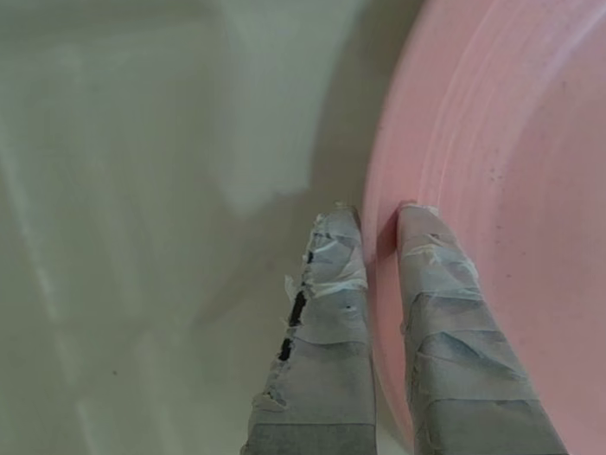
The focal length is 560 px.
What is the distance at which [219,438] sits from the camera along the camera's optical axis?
164 mm

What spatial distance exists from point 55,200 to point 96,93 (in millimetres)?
31

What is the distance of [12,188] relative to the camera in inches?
5.90

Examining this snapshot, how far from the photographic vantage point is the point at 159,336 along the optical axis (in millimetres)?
156

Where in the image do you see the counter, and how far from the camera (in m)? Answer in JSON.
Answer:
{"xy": [38, 245], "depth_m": 0.154}

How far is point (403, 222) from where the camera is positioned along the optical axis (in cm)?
13.2

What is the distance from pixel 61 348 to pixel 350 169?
98 millimetres

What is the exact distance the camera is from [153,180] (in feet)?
0.468

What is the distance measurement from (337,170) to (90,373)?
0.309ft

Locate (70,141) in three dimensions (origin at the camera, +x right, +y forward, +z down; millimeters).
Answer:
(-57, 143, -21)

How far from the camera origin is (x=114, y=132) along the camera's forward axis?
141mm

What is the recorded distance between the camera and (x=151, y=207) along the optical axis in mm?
145

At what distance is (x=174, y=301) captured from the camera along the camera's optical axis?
0.498 ft

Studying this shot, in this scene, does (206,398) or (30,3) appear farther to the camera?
(206,398)

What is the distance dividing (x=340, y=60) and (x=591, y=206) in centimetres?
7.5

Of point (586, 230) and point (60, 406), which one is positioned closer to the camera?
point (586, 230)

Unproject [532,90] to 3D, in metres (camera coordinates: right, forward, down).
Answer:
(0.056, 0.135, -0.033)
